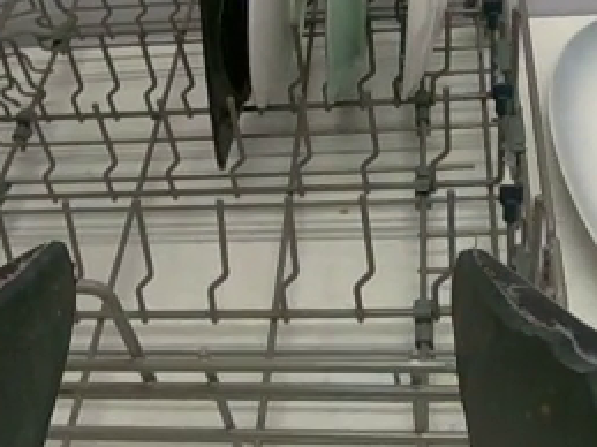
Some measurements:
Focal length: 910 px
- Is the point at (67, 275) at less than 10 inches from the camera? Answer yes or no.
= yes
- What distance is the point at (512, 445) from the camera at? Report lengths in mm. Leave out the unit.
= 114
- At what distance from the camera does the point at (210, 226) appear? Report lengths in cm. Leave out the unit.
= 63.5
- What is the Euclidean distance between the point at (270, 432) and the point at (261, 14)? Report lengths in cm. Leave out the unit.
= 24.7
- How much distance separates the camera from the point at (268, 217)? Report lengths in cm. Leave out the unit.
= 63.3
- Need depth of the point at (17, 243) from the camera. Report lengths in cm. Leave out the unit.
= 64.5
